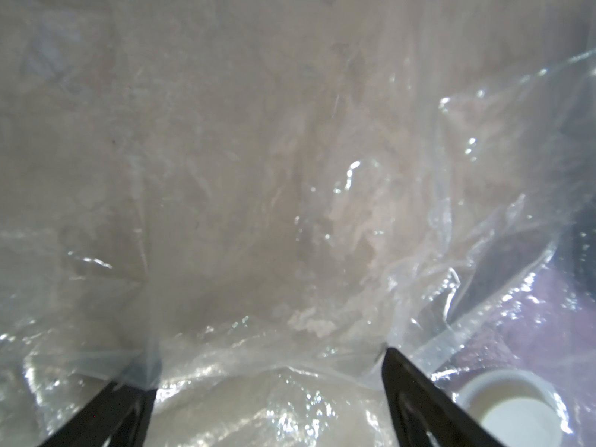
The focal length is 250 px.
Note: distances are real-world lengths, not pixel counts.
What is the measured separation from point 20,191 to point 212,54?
0.076 metres

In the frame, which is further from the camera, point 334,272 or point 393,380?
point 334,272

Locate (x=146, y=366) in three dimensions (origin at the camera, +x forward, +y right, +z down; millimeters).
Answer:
(90, -57, 51)

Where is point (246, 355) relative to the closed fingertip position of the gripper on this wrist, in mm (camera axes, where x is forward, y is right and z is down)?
(12, -14, 5)

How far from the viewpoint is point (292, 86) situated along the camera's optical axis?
0.333 feet

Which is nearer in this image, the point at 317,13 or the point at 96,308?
the point at 96,308

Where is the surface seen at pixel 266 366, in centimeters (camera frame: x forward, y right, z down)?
(11.3, -1.5, 6.0)

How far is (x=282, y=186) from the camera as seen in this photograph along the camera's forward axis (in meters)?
0.105

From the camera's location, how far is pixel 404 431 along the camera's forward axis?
86mm

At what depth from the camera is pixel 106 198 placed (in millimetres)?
80

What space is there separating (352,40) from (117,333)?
145 mm

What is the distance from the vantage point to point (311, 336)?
0.122 meters

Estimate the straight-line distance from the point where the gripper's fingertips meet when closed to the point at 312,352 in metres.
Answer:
0.033

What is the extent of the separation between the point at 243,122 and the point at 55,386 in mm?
109

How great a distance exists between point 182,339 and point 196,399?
26 millimetres

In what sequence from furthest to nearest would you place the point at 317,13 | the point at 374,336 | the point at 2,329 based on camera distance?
the point at 374,336 > the point at 317,13 > the point at 2,329

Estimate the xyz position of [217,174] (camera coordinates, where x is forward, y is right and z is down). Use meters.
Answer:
(0.094, -0.031, -0.018)

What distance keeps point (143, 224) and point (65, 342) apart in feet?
0.147

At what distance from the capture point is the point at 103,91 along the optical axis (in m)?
0.075

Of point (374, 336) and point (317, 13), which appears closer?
point (317, 13)

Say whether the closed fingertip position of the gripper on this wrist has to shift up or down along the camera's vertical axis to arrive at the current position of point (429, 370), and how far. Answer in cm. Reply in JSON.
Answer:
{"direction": "down", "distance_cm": 3.6}

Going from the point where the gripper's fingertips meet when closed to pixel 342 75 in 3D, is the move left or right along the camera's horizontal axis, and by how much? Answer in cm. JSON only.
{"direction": "right", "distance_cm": 2.7}

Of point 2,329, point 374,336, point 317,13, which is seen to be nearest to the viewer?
point 2,329

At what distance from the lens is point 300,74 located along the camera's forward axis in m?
0.102

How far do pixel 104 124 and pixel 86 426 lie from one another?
0.266 ft

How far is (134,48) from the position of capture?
7.8cm

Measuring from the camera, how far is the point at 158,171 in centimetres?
8.5
